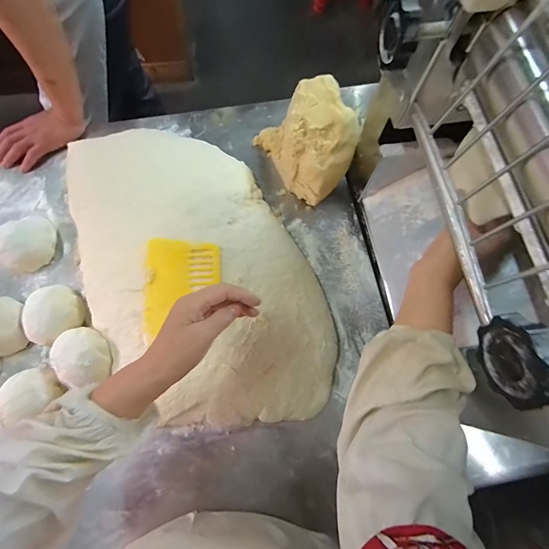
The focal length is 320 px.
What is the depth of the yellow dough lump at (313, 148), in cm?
58.8
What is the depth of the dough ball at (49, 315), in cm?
52.5
